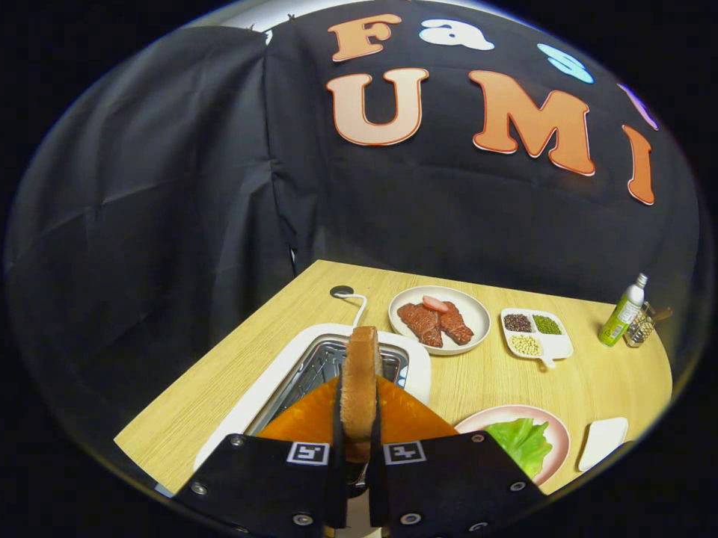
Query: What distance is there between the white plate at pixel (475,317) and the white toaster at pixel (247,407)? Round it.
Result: I'd say 0.46 m.
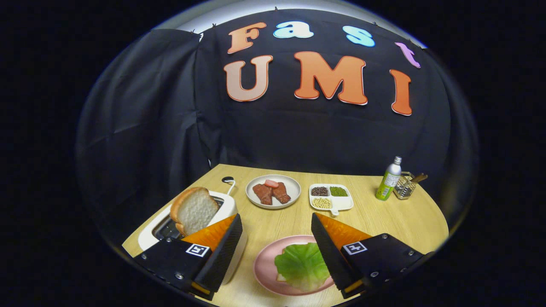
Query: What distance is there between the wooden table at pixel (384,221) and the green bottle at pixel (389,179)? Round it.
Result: I'd say 0.18 m.
